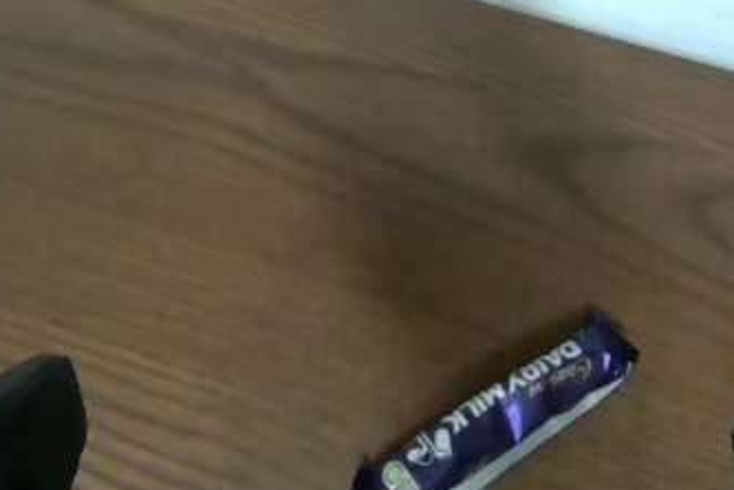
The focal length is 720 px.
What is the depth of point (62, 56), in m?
0.432
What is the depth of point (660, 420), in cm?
34.8
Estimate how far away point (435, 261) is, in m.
0.382
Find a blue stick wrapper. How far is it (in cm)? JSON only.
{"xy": [415, 484], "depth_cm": 30.5}
